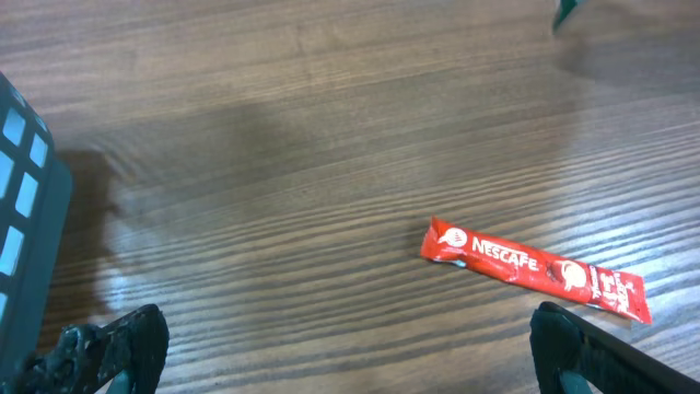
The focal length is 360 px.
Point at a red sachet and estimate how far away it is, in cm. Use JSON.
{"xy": [596, 286], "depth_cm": 24.0}
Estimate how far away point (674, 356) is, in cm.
22.4
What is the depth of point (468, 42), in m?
0.370
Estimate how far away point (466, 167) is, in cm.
29.2
